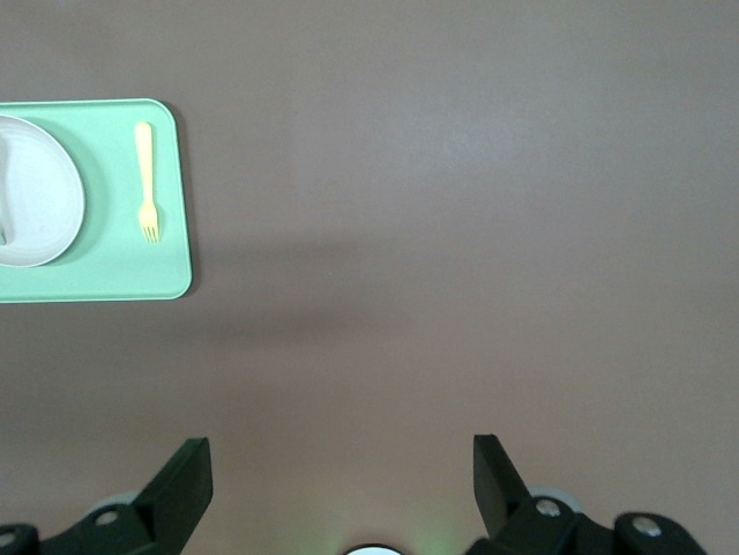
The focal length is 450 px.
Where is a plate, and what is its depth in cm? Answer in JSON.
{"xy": [39, 195], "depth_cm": 59.8}
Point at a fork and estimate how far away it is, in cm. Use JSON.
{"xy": [147, 180], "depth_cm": 59.1}
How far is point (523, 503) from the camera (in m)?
0.108
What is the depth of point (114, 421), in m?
0.671
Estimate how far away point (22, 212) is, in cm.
60.2
